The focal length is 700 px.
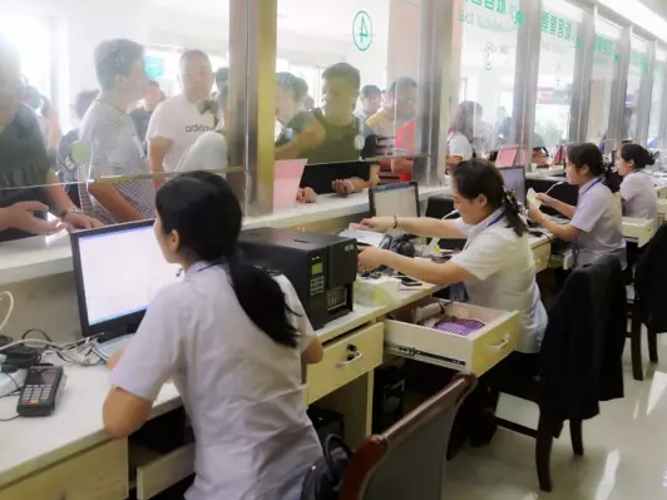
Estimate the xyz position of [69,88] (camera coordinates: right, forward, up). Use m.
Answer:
(-0.80, 2.10, 0.49)

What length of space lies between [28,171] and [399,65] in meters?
2.31

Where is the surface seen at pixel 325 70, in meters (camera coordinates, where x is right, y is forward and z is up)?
(-0.04, 3.26, 0.84)

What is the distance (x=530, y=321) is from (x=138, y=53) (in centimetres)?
171

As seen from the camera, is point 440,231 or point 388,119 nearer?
point 440,231

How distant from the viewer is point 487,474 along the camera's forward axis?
2695 millimetres

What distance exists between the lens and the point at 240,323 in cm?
140

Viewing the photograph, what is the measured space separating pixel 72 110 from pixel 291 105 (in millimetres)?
1115

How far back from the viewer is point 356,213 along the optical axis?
319 centimetres

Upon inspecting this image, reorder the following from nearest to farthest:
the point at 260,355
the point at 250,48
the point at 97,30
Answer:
the point at 260,355 < the point at 97,30 < the point at 250,48

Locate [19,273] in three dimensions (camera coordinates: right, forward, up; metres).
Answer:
(-0.81, 1.80, -0.06)

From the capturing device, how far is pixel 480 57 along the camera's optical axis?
15.4 ft

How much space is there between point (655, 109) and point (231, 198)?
992 centimetres

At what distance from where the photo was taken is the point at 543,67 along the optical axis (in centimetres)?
564

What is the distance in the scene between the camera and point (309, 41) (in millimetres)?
3141

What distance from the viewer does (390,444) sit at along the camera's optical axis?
3.71 feet

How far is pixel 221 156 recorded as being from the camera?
2719 mm

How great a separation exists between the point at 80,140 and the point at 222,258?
969mm

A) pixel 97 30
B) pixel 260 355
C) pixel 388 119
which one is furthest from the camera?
pixel 388 119

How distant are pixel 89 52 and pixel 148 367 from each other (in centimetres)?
125

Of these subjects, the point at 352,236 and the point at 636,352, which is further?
the point at 636,352

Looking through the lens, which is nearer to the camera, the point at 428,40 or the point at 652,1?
the point at 428,40

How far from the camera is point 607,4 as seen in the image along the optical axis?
20.3 feet
